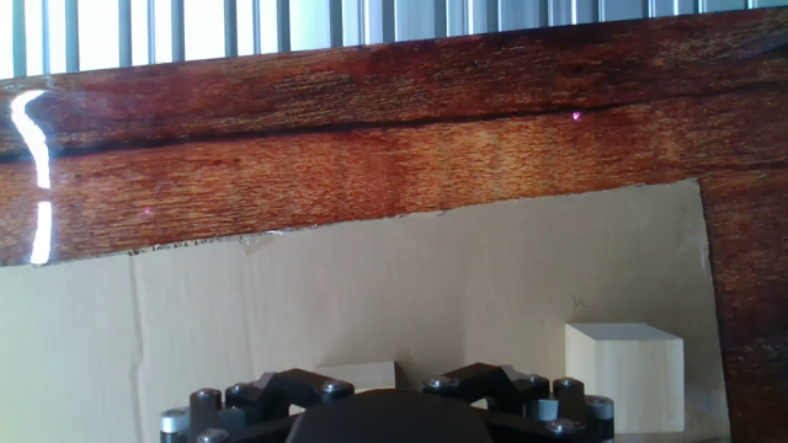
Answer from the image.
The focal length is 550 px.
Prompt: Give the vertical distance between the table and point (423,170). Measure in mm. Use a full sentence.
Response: Relative to the table, the height of point (423,170) is 0mm.

